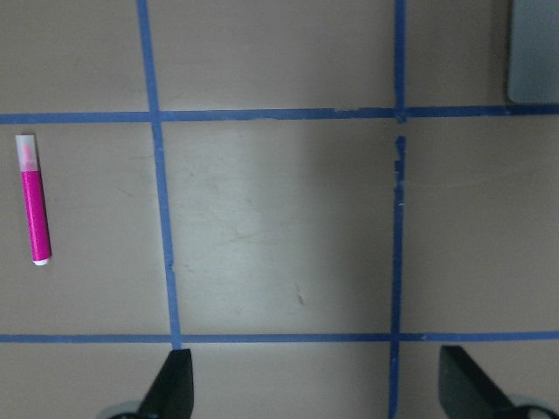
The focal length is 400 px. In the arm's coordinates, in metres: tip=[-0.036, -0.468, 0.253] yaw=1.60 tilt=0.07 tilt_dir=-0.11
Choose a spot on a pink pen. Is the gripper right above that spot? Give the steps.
Pink pen: pixel (31, 183)
Spot straight below the gripper: (297, 220)
Error right in the image ≈ -0.268 m
Error up in the image ≈ 0.046 m
Image right, in the arm's axes = (cos(yaw), sin(yaw)) = (cos(1.60), sin(1.60)) = (-0.029, 1.000)
Image up, in the arm's axes = (-sin(yaw), cos(yaw)) = (-1.000, -0.029)
Move = error right × image right + error up × image up = -0.268 × (-0.029, 1.000) + 0.046 × (-1.000, -0.029) = (-0.038, -0.269) m
Goal = tip + move = (-0.036, -0.468) + (-0.038, -0.269) = (-0.074, -0.737) m
Length of the move = √((-0.038)² + (-0.269)²) = 0.272 m
Lined up (within 0.02 m)? 0.272 ≥ 0.02, so no
